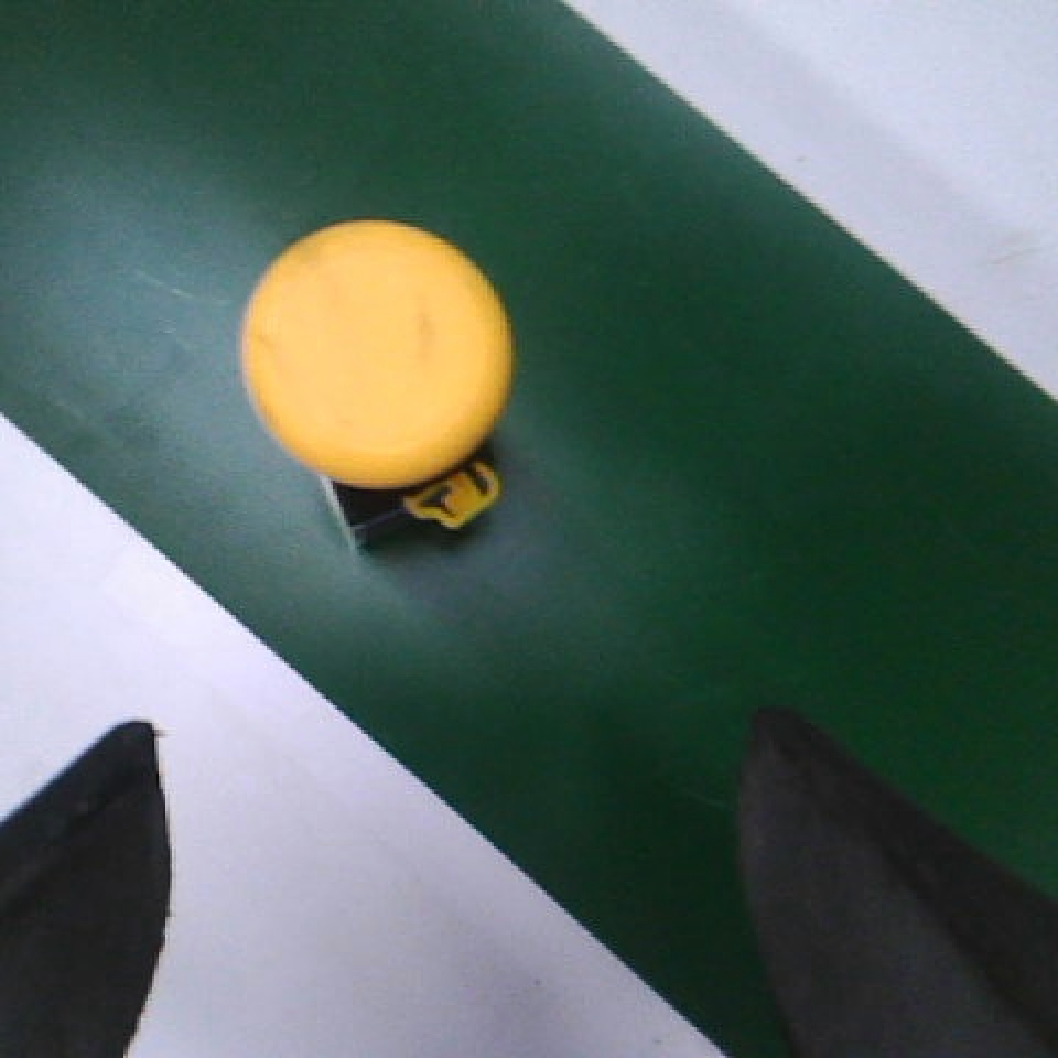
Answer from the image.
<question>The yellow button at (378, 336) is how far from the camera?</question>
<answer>About 12.3 centimeters.</answer>
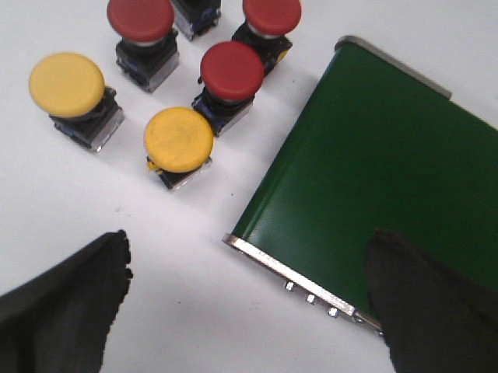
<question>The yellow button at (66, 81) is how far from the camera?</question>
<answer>About 20.8 centimeters.</answer>
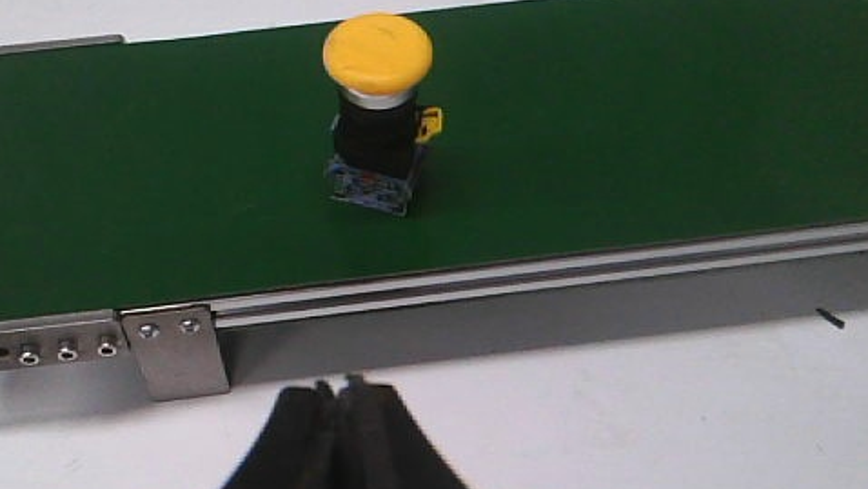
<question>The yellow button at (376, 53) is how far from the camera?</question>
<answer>About 30.7 centimeters.</answer>
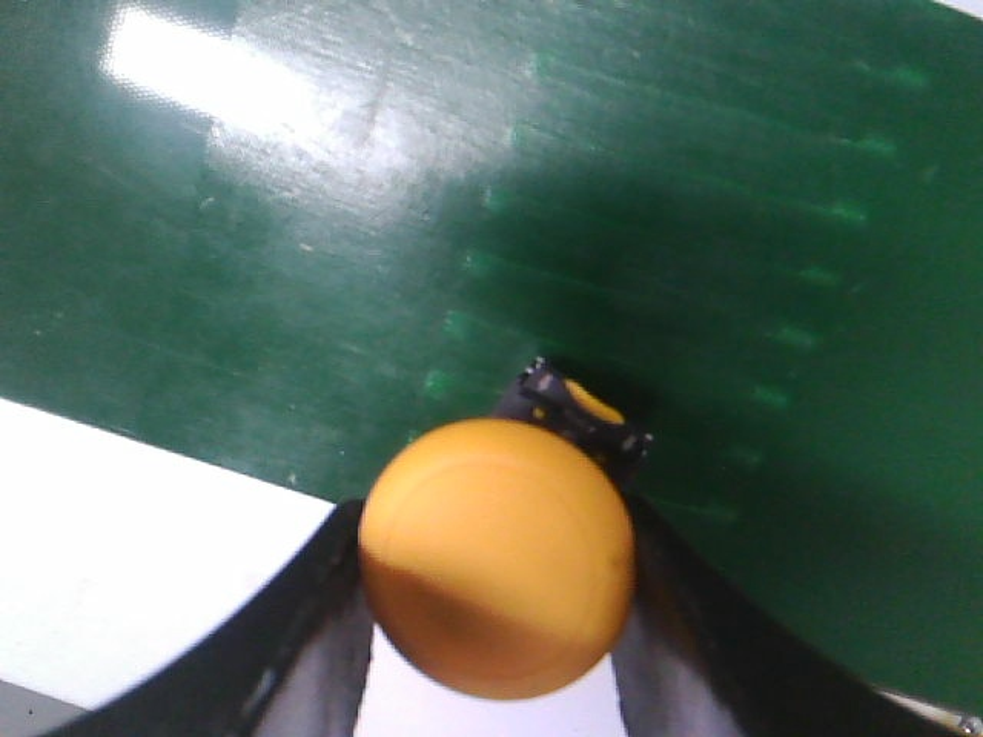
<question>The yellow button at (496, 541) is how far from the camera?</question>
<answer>About 9.8 centimeters.</answer>
